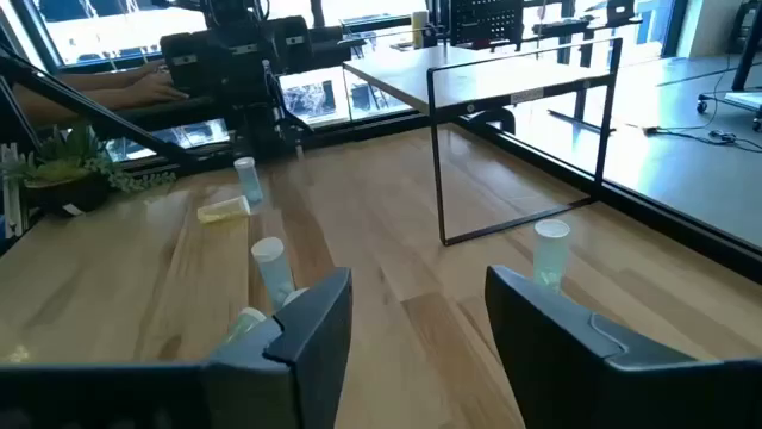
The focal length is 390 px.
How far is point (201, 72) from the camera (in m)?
0.506
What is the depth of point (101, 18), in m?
3.061
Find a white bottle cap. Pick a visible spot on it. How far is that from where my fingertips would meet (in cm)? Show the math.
Where the fingertips would meet: pixel (426, 280), depth ≈ 10.9 cm
White bottle cap: pixel (268, 248), depth ≈ 33.2 cm
Forward = object depth − fingertip depth = 33.2 − 10.9 = 22.3 cm
Right of the fingertips ≈ -11.5 cm
Down from the fingertips ≈ 1.1 cm
Straight-line distance = √(forward² + right² + down²) = √(22.3² + (-11.5)² + 1.1²) = 25.1 cm
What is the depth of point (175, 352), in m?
0.321
